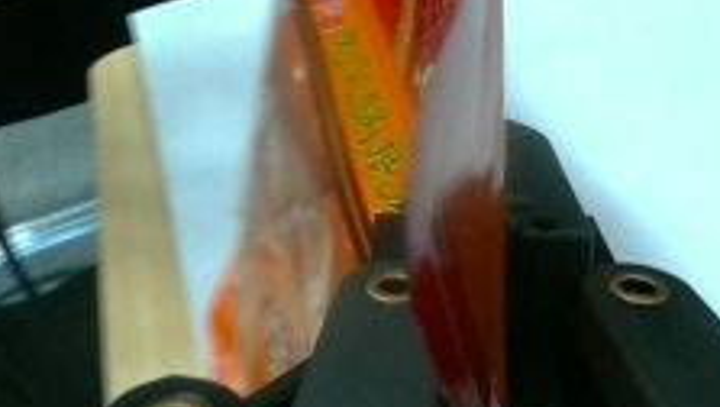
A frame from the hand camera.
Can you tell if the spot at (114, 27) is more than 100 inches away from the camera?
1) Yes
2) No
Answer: 2
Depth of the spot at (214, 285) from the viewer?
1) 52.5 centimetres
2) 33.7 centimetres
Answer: 2
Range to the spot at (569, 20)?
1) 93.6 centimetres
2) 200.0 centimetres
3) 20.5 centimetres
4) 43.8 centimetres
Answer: 4
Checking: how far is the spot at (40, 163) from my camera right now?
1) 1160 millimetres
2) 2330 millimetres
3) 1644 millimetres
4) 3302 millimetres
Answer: 3
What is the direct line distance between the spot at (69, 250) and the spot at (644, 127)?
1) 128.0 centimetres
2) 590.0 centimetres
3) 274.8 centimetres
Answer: 1
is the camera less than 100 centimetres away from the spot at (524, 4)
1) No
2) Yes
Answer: 2
